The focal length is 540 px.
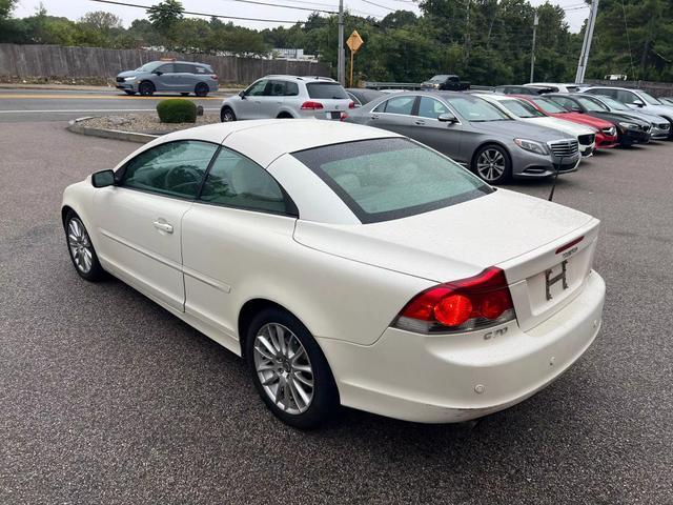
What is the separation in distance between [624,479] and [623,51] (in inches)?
2099

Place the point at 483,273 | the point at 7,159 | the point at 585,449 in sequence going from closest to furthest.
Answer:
the point at 483,273, the point at 585,449, the point at 7,159

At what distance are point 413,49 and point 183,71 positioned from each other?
2600 cm

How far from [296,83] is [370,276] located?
12.0 m

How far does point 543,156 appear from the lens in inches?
353

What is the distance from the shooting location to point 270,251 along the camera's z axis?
265 centimetres

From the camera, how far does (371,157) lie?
10.5 ft

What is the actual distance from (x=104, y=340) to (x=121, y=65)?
3794 cm

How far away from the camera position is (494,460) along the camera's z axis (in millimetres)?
2586

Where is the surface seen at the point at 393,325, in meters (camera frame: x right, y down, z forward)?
(0.24, 0.30, 2.23)

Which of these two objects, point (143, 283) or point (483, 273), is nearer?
point (483, 273)

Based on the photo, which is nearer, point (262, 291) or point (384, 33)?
point (262, 291)

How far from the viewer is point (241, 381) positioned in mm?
3238

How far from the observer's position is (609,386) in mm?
3195

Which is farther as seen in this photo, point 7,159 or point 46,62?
point 46,62

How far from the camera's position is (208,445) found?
2668 mm

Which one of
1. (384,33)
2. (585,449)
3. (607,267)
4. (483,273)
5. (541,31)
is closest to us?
(483,273)

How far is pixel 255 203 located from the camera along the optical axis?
2920 mm

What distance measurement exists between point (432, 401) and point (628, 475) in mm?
1067

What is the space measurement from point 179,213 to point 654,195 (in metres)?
8.55

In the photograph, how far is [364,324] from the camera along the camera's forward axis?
2297 millimetres

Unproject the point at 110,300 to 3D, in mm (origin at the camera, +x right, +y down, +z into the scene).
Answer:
(-1803, 382, 4297)

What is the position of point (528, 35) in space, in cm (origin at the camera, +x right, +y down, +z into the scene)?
(2526, -2858, 7075)
